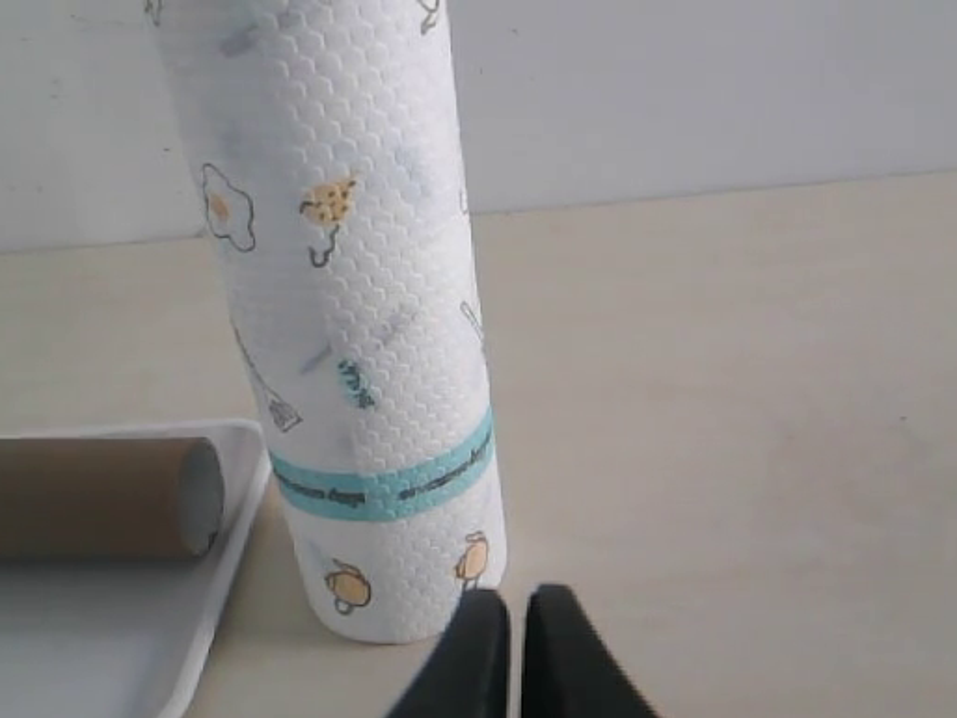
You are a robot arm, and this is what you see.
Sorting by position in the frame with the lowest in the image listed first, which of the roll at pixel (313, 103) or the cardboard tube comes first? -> the cardboard tube
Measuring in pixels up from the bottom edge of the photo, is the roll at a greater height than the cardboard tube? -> yes
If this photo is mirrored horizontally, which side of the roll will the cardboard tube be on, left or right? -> right
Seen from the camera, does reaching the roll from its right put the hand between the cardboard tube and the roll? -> no
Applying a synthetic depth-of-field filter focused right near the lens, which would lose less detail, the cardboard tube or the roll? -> the roll
